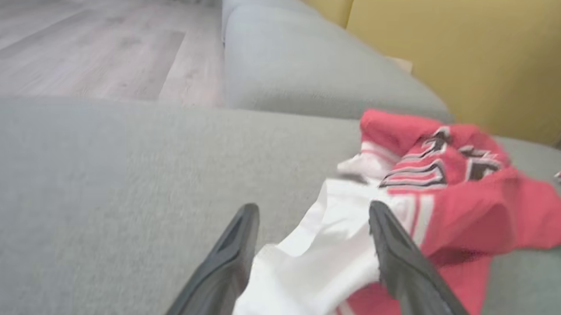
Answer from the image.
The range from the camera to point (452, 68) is 80 cm.
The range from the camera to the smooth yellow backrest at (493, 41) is 68 cm.
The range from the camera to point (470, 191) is 16 cm.
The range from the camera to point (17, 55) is 138 cm.
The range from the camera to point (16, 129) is 29 cm.
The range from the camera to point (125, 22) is 216 cm.
